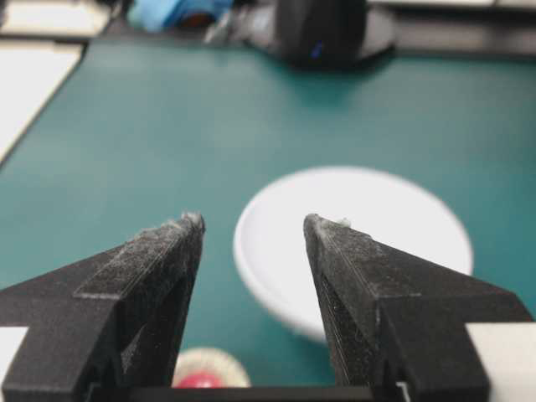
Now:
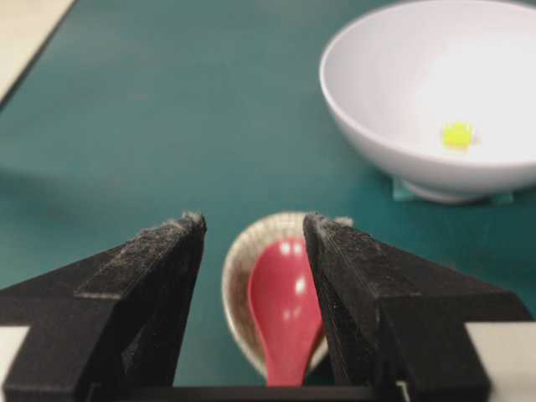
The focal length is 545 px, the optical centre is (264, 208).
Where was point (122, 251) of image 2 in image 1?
on the gripper
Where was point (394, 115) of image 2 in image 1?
[301, 258]
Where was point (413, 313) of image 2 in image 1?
on the gripper
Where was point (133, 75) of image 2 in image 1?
[87, 193]
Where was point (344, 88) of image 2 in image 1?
[259, 240]
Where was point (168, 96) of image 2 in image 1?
[116, 218]
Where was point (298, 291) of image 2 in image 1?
out of view
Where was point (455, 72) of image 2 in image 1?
[352, 224]
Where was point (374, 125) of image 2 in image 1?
[283, 268]
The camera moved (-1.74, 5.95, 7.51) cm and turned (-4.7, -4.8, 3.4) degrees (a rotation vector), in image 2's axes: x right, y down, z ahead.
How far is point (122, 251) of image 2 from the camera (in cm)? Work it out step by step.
In image 1: it moves with the camera, so can't triangulate
Depth by eye ≈ 11.5 cm
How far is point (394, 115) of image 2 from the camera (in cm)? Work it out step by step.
In image 1: (301, 258)
Lens distortion: small
Corrected for the turn = (301, 258) rotated by (4.7, 4.8, -3.4) degrees = (349, 210)
Disparity in y = 210 − 115 = 95 px
Pixels from centre = 210 − 208 = 2 px
Depth = (focal length × move down − pixels from centre × move ahead) / disparity = (545 × 5.95 − 2 × 7.51) / 95 = (3242.75 − 15.02) / 95 = 3227.73 / 95 = 34.0 cm
